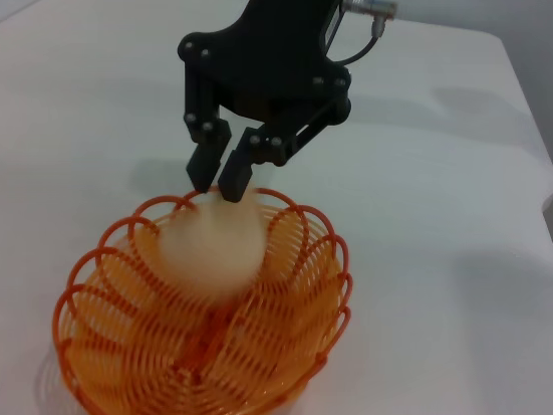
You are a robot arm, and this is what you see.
- How far apart, point to point, are the pastry located at column 212, row 247 and point column 316, row 377, in millimeters? Format: JSON
- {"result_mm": 92}
- Estimate how far from the lens the pastry located at column 212, row 247 is. (Unit: millimeters) Format: JSON
- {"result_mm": 311}
- I'd like the distance from the camera to point column 316, row 377. (Unit: millimeters) Format: JSON
- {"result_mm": 334}
